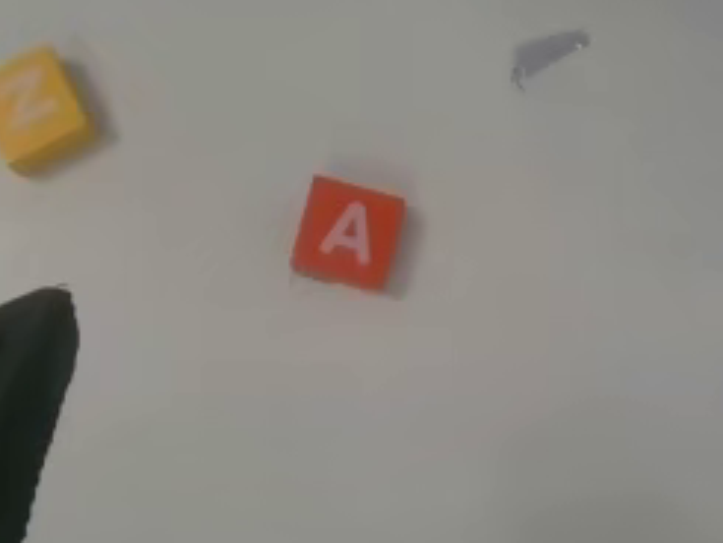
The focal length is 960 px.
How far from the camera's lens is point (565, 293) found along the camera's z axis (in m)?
0.32

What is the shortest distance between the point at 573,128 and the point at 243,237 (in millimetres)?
115

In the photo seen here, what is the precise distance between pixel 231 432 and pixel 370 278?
0.07 m

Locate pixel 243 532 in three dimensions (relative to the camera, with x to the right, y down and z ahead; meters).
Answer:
(-0.038, 0.085, 0.304)

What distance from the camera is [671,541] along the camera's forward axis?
0.30m

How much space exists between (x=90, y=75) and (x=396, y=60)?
0.10 meters

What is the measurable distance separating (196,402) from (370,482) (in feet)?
0.20

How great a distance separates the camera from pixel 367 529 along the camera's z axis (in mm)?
305

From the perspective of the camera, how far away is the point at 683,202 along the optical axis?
32.1 cm

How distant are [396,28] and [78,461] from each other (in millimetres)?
178

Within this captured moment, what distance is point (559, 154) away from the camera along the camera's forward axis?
0.32 meters

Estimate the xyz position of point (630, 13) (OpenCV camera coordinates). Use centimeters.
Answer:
(8.9, -8.5, 33.0)

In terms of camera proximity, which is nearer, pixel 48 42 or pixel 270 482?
pixel 270 482

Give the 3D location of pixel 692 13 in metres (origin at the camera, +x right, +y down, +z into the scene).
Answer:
(0.110, -0.085, 0.330)

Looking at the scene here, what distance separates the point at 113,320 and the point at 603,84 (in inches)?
7.07

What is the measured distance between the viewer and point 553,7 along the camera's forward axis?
1.082 feet

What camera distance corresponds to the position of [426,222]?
31.9 centimetres

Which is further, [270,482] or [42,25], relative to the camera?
[42,25]

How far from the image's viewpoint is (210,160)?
0.32 meters

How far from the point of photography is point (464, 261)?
0.32 meters

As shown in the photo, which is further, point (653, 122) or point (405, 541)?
point (653, 122)
